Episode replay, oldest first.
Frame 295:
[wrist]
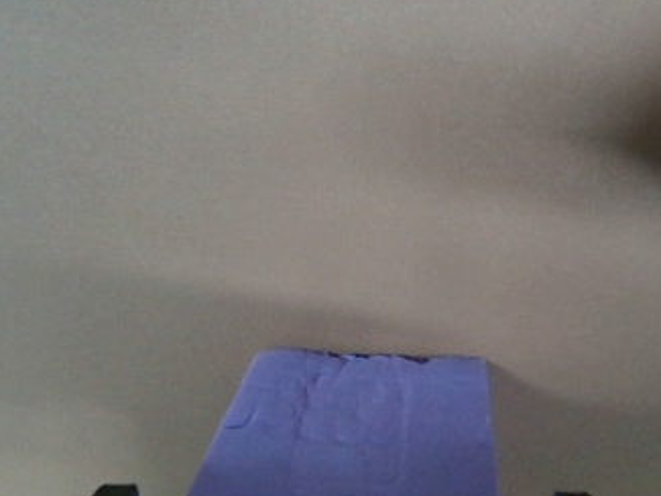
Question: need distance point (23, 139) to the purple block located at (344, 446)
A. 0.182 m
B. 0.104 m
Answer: B

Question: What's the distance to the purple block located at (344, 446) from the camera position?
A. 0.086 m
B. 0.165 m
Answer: B

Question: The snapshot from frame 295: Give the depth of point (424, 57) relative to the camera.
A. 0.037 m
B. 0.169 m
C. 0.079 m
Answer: B

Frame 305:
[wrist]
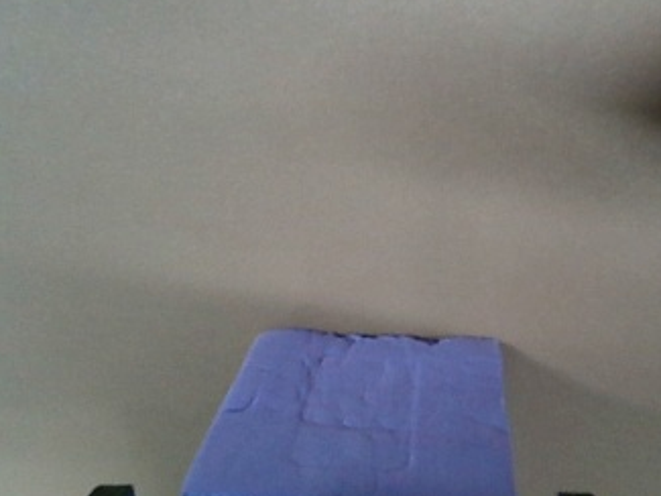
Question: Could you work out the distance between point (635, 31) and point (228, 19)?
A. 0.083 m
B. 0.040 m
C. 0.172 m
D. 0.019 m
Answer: A

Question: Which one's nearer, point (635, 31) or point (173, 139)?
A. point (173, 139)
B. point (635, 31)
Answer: B

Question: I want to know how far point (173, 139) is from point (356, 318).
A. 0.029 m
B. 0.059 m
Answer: B

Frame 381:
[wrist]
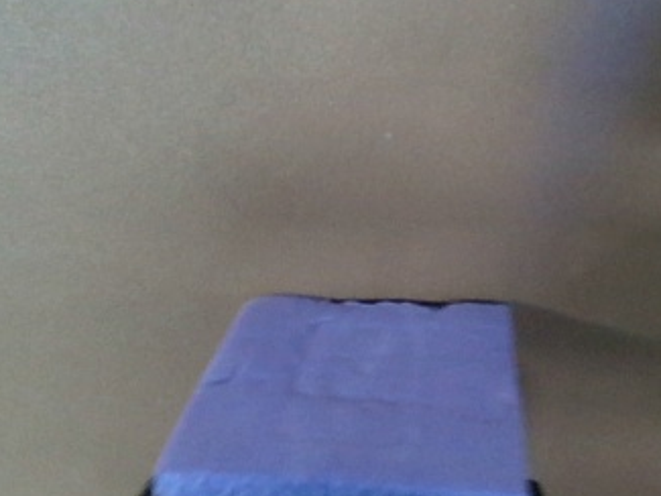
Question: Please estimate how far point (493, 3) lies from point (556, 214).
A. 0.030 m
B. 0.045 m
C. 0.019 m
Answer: B

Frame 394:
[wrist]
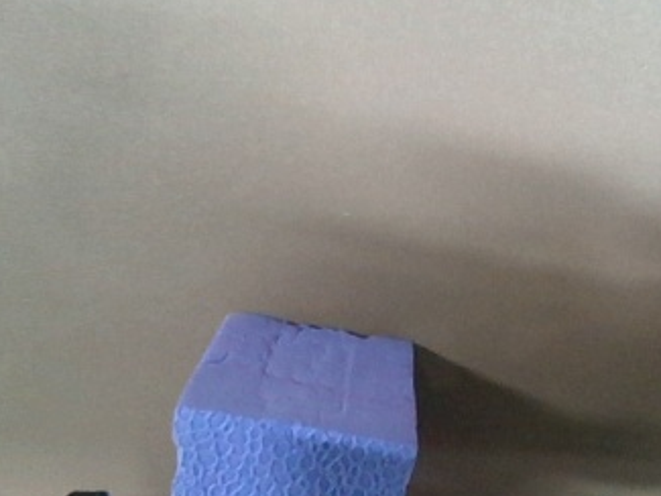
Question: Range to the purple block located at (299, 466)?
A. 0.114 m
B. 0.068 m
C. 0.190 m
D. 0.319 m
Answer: C

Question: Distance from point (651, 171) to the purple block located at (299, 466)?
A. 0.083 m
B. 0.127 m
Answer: B

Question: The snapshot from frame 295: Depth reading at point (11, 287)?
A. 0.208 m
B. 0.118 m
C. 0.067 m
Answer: A

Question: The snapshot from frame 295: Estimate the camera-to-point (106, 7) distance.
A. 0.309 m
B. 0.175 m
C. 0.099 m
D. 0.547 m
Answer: B

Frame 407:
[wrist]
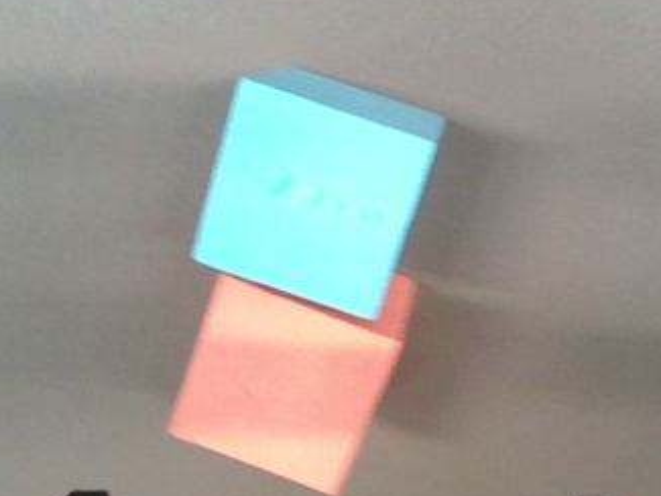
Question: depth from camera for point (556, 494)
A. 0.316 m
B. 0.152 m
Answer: A

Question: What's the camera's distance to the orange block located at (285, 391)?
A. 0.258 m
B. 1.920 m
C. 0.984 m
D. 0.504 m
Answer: A

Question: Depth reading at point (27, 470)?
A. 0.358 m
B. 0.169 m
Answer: A

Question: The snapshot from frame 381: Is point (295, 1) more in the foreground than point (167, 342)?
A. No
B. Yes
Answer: B

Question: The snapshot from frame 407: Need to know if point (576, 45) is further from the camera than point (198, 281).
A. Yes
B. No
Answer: B

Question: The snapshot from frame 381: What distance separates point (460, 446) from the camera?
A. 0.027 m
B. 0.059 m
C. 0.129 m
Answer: C

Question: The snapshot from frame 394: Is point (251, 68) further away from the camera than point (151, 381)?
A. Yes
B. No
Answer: B

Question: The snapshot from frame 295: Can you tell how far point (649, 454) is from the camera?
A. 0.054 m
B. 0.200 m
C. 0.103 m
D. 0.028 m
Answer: B

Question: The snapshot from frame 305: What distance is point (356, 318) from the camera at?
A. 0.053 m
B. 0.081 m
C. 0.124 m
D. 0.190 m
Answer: D

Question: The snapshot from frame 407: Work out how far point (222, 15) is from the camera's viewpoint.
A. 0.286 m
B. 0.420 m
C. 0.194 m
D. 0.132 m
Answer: A

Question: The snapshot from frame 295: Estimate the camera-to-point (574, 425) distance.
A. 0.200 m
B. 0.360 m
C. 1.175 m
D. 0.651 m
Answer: A

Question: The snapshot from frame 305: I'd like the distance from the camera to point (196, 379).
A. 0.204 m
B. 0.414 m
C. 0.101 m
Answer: A

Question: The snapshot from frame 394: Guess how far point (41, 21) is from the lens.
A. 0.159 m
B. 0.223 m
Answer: B

